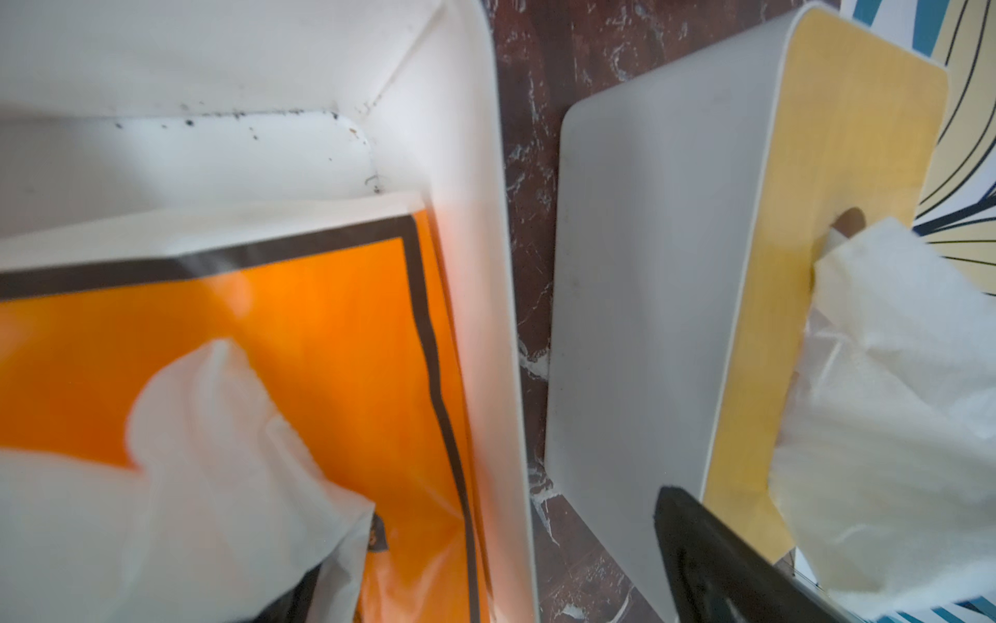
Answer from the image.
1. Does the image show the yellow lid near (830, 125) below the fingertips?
no
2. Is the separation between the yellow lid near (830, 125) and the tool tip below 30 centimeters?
yes
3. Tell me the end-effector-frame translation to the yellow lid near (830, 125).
10.3 centimeters right, 8.6 centimeters up, 5.6 centimeters forward
